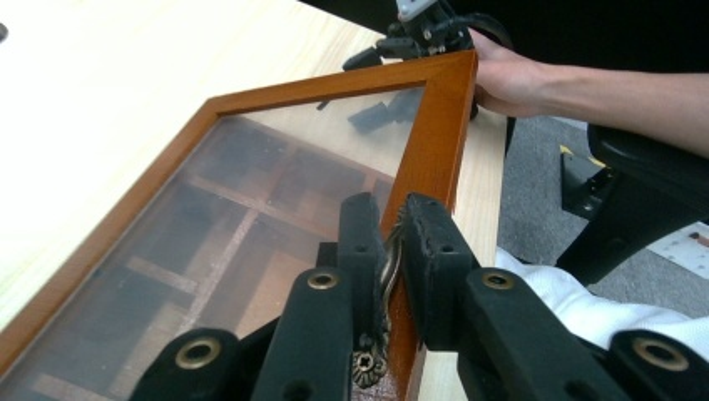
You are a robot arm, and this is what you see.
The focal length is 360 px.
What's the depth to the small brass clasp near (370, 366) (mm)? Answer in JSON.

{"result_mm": 83}

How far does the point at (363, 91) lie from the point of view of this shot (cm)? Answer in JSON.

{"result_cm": 23.7}

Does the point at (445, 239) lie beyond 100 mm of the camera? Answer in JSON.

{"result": false}

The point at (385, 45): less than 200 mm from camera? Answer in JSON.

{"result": false}

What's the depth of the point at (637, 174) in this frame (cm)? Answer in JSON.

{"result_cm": 35.4}

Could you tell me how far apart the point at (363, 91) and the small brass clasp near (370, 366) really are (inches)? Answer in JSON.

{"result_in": 7.4}

